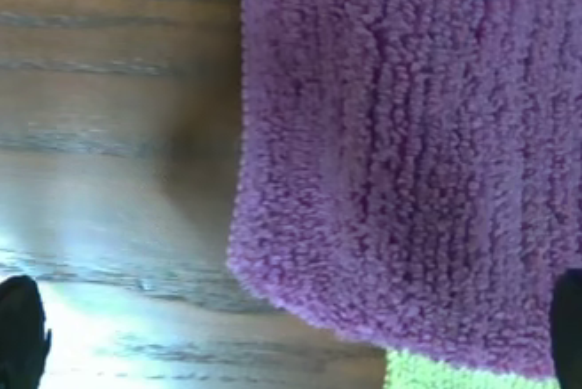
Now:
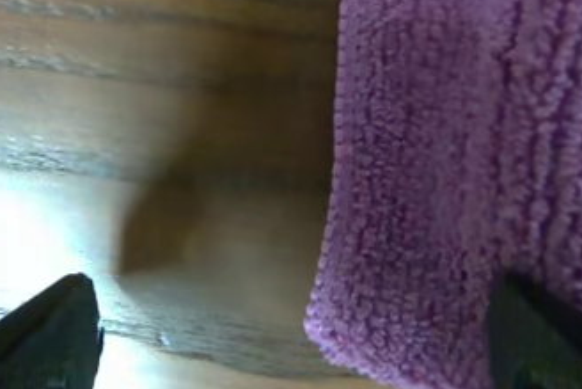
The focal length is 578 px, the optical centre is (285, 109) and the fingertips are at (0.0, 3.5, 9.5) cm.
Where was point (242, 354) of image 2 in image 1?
[208, 294]
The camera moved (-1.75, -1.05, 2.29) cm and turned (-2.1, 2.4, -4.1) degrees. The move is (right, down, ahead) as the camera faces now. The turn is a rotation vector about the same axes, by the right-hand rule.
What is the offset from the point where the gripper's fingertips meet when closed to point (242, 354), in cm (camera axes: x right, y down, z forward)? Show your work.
Match in image 1: (208, 294)
Lens distortion: small
Corrected for the turn = (208, 294) rotated by (2.1, -2.4, 4.1) degrees = (172, 265)
Shift in y = 265 - 354 = -89 px
Pixels from centre = 265 - 109 = 156 px
Depth = (focal length × move down - pixels from centre × move ahead) / shift = (578 × (-1.05) - 156 × 2.29) / (-89) = (-606.9 - 357.24) / (-89) = -964.14 / (-89) = 10.8 cm
Right of the camera = (x - centre x) × depth / focal length = (242 - 285) × 10.8 / 578 = -0.8 cm
Down from the camera = (y - centre y) × depth / focal length = (354 - 109) × 10.8 / 578 = 4.6 cm
From the fingertips = (right, down, depth) - fingertips = (-0.8, 4.6, 10.8) - (0.0, 3.5, 9.5) = (-0.8, 1.1, 1.3) cm
Is that point where the fingertips would close? maybe
